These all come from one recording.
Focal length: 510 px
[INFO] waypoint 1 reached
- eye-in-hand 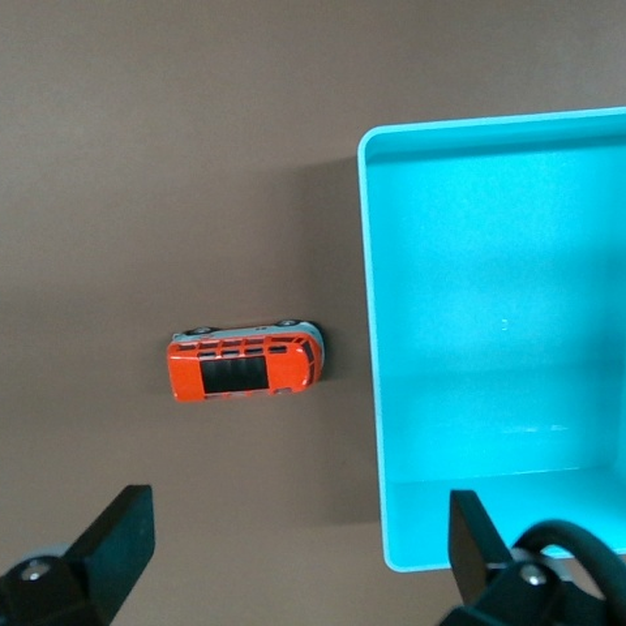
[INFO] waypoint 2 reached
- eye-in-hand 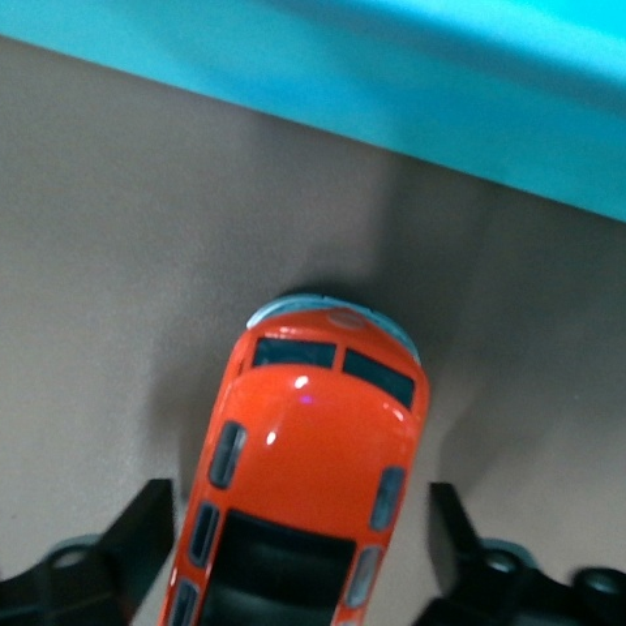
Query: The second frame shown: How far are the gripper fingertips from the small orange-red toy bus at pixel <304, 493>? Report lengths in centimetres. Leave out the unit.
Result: 6.5
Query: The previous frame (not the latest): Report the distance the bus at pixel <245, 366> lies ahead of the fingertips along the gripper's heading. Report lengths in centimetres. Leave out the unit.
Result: 22.5
